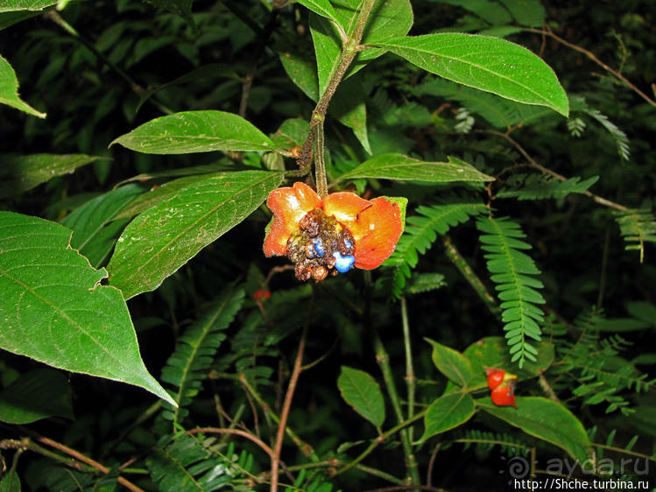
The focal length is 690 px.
What would the leaf with holes at (x=186, y=227) measure tip to tip? Use a full sentence. -> The estimate for the length of the leaf with holes at (x=186, y=227) is 8 cm.
Which object lies further away from the lens, the thin twig at (x=288, y=403) or the leaf with holes at (x=186, y=227)? Use a full sentence. -> Between the thin twig at (x=288, y=403) and the leaf with holes at (x=186, y=227), the object deeper in the scene is the thin twig.
How long is the orange flower bract at (x=341, y=217) at its longest point? Use a full sentence. -> The physical length of the orange flower bract at (x=341, y=217) comes to roughly 6 cm.
